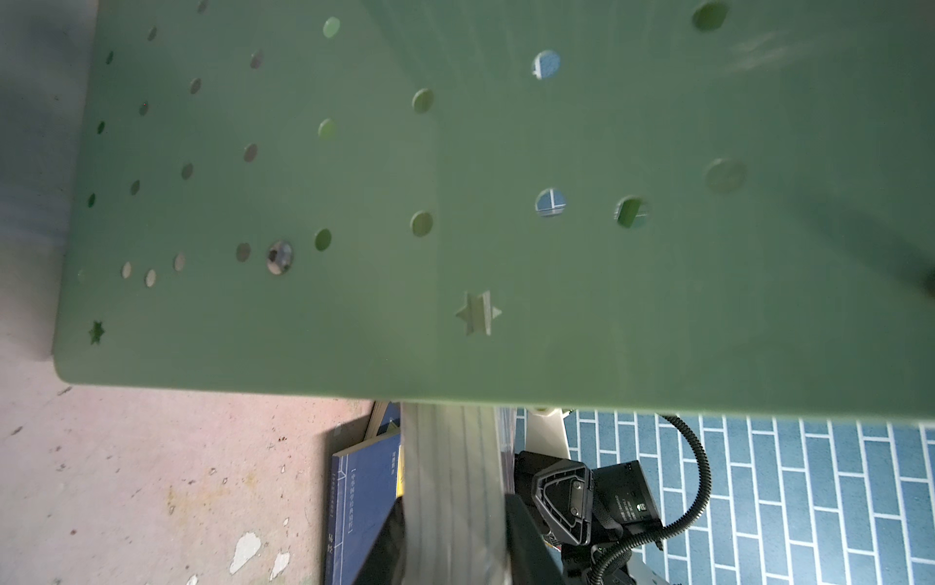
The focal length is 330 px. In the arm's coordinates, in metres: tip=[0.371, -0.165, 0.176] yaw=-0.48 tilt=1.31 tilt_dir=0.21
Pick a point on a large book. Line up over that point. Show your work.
Large book: at (365, 466)
Spot straight below the gripper: (99, 470)
Error right in the picture ≈ 0.170 m
Error up in the picture ≈ -0.030 m
Picture right, in the arm's axes = (cos(yaw), sin(yaw)) = (cos(-0.48), sin(-0.48)) = (0.887, -0.462)
Picture up, in the arm's axes = (-sin(yaw), cos(yaw)) = (0.462, 0.887)
Move = error right × picture right + error up × picture up = 0.170 × (0.887, -0.462) + (-0.030) × (0.462, 0.887) = (0.137, -0.105) m
New position = tip + move = (0.371, -0.165) + (0.137, -0.105) = (0.508, -0.270) m
Distance to move = √(0.137² + (-0.105)²) = 0.173 m
Lined up before moving (within 0.02 m)? 0.173 ≥ 0.02, so no
